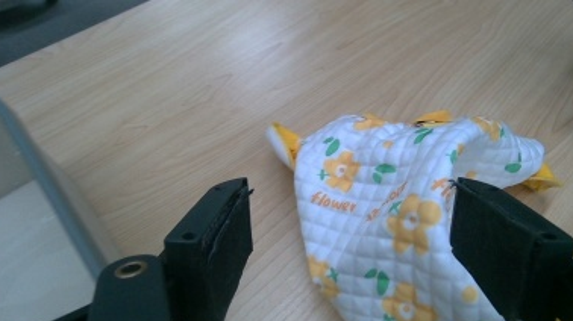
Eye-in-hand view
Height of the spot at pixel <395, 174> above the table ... 67 mm
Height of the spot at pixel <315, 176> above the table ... 43 mm
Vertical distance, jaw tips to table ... 130 mm
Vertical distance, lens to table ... 230 mm
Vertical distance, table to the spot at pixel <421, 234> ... 77 mm
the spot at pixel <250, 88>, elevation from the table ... 0 mm
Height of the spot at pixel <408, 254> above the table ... 65 mm
